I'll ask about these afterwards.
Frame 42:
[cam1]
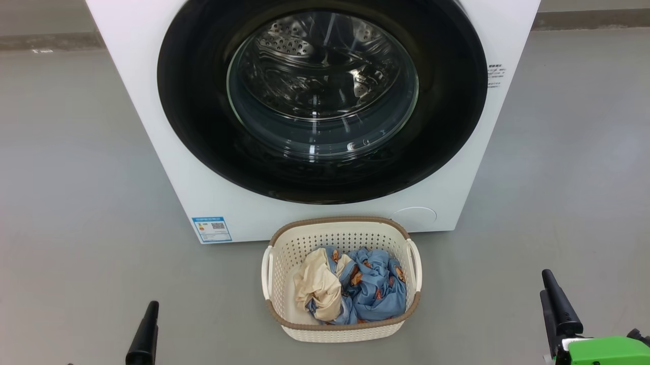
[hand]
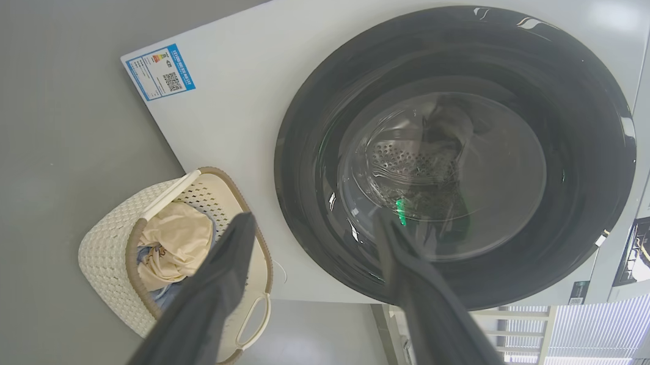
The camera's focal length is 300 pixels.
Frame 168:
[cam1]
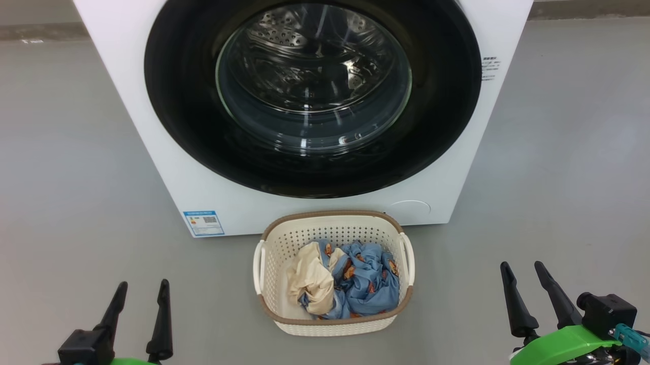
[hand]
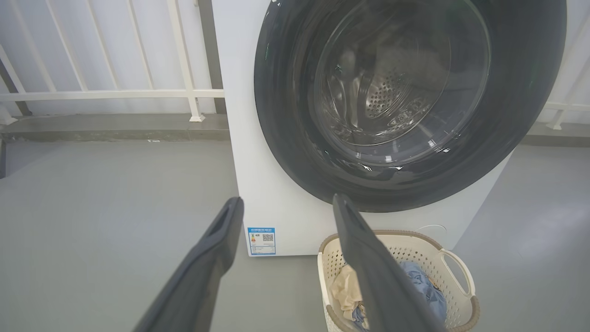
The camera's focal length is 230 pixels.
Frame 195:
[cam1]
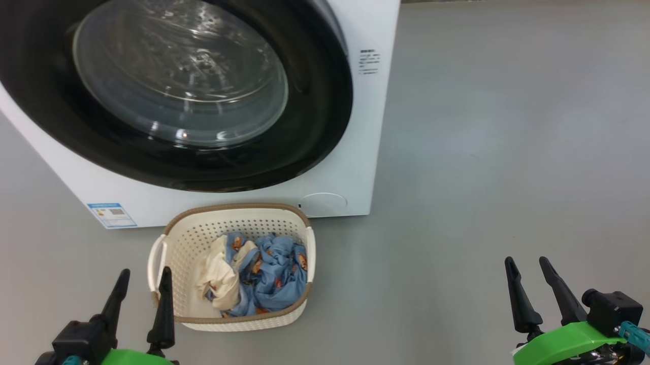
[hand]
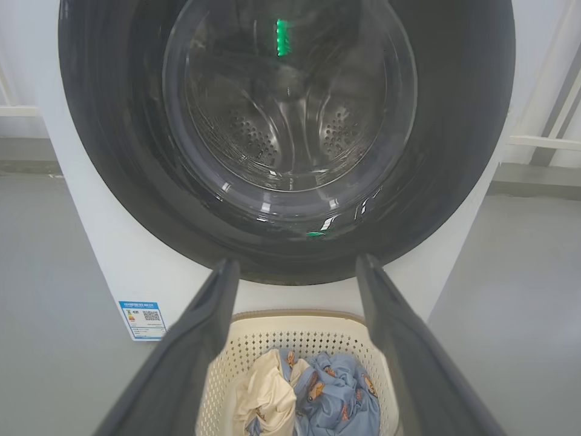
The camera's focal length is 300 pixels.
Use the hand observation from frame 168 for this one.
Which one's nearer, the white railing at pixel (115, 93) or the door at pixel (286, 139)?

the door

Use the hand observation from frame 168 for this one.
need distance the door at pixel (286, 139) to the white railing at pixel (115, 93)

41.1 inches

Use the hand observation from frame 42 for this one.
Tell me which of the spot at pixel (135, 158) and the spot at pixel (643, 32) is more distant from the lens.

the spot at pixel (135, 158)

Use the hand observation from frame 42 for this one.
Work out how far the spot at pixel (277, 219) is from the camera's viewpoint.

22.0 inches

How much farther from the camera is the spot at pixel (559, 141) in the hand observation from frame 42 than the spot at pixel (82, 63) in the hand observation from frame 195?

2.7 inches

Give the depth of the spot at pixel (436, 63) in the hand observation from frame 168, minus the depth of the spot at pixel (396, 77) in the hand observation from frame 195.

2.4 inches

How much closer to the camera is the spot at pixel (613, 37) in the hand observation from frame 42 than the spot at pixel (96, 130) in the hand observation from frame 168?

27.9 inches

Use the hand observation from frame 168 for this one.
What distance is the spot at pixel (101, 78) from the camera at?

38.5 inches

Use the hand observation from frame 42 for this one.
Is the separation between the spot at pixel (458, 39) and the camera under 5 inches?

no

